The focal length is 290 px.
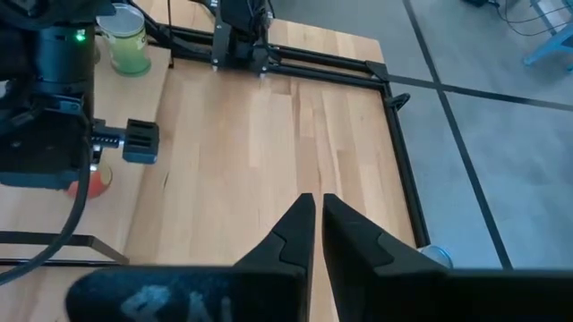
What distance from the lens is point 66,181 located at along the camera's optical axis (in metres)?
0.236

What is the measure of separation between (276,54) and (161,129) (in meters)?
0.323

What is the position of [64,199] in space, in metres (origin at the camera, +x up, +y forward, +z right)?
(-0.056, 0.404, -0.313)

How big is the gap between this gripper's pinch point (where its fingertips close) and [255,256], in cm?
5.1

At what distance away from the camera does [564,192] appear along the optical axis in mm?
2083

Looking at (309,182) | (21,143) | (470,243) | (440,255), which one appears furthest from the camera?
(470,243)

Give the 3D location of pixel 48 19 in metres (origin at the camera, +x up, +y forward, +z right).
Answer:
(0.092, 0.188, -0.156)

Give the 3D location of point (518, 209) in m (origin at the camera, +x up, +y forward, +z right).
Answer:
(-0.334, 1.886, 1.528)

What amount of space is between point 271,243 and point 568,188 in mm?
2935

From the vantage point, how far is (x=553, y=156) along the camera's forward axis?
2238 millimetres

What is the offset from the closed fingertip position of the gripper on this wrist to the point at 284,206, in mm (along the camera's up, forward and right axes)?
(-69, 430, -15)

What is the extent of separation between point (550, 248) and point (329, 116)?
2.047 m

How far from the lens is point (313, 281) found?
19.35 inches

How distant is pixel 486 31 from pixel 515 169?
1.580 metres

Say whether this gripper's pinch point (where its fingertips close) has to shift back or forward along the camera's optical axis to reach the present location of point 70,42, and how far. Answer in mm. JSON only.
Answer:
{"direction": "forward", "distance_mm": 105}

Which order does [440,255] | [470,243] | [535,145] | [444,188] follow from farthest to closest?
[535,145] > [444,188] > [470,243] > [440,255]

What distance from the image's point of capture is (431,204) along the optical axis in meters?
1.707

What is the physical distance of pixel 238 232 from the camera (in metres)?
0.496

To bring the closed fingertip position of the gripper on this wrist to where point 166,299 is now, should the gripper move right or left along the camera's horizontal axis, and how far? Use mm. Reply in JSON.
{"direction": "left", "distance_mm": 25}

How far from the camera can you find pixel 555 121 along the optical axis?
246.2cm

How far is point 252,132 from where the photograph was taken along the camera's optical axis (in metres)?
0.592

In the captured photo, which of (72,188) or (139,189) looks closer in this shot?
(72,188)

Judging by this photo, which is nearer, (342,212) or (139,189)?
(342,212)

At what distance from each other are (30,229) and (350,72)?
698 millimetres

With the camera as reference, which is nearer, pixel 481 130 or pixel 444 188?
pixel 444 188

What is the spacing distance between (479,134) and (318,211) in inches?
81.76

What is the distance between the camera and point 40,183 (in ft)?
0.752
